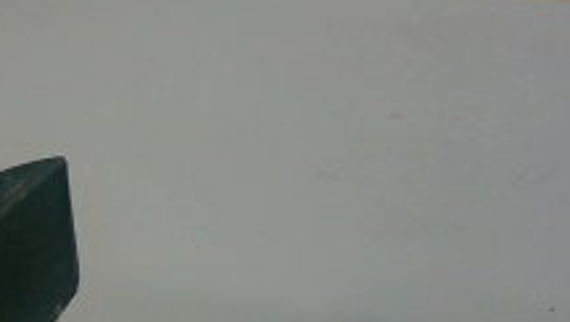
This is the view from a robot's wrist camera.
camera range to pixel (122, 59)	33.8 cm
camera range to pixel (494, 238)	23.1 cm
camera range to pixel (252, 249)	23.8 cm
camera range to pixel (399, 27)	33.4 cm
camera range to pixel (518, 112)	27.8 cm
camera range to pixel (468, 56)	31.1 cm
